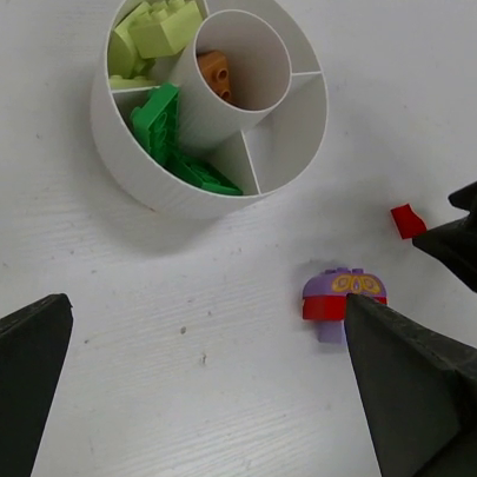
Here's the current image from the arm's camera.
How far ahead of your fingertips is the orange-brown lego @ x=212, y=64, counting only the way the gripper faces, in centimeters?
Approximately 18.5 cm.
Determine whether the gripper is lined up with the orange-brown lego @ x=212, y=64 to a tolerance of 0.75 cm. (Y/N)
N.
